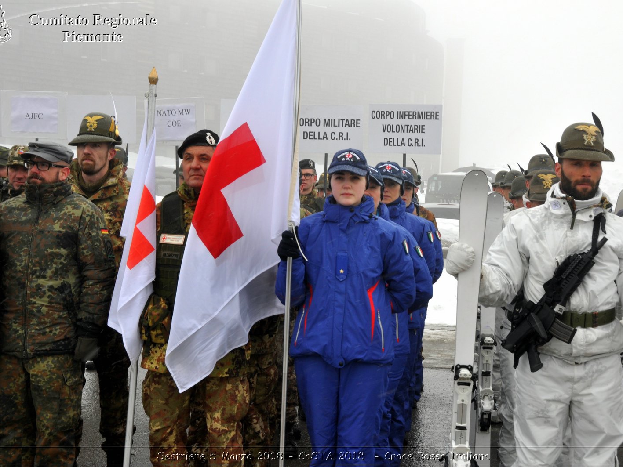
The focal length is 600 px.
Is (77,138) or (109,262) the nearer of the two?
(109,262)

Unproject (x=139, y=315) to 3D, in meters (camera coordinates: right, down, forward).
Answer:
(-1.10, 0.53, 3.87)

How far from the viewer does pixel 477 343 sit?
15.6ft

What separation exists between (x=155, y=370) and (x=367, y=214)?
168cm

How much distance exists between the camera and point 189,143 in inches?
162

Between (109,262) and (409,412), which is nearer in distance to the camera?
(109,262)

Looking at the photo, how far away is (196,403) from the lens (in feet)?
13.5

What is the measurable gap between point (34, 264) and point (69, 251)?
0.75 feet

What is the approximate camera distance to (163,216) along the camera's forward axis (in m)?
4.08

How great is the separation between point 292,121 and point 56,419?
2.46 m

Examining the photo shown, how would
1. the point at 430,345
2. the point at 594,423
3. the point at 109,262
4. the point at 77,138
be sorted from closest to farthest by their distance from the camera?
the point at 594,423 → the point at 109,262 → the point at 77,138 → the point at 430,345

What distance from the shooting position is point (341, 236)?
3848mm

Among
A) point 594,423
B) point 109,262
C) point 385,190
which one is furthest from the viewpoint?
point 385,190

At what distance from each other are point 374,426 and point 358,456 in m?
0.21

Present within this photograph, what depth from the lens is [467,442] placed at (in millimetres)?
3361

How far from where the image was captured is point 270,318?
4590 mm

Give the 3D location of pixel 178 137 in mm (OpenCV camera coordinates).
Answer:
(-2084, -1500, 9413)

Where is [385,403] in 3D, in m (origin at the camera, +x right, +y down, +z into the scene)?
(0.58, 1.32, 4.64)

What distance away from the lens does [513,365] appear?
367cm

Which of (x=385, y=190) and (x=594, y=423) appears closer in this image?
(x=594, y=423)

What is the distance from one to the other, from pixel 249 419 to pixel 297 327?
1.06 metres

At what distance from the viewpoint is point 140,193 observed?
4.10 m

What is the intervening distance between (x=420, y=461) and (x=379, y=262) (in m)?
2.18
